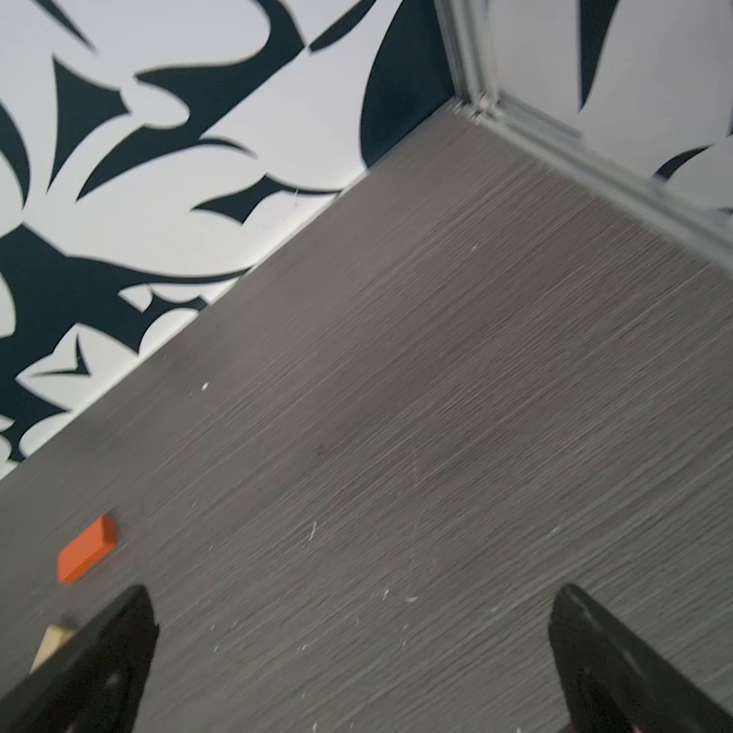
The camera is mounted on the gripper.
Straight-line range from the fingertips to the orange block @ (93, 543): 425 mm.
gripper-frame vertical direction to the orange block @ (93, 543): Down.
